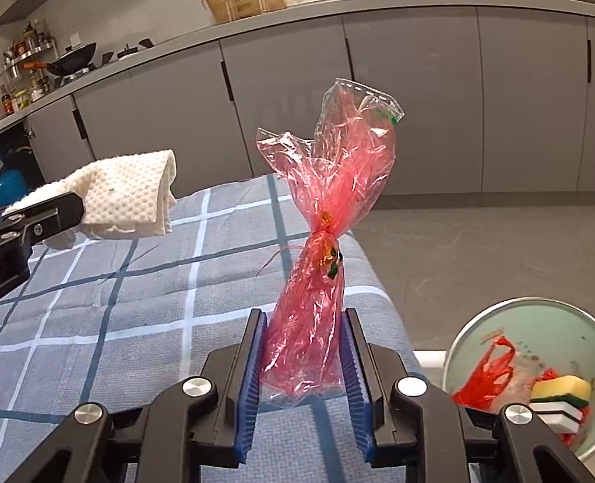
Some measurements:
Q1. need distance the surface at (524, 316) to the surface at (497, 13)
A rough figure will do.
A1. 94 cm

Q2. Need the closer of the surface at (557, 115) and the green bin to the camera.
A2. The green bin

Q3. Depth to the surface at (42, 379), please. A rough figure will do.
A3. 29 cm

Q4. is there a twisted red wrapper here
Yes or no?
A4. Yes

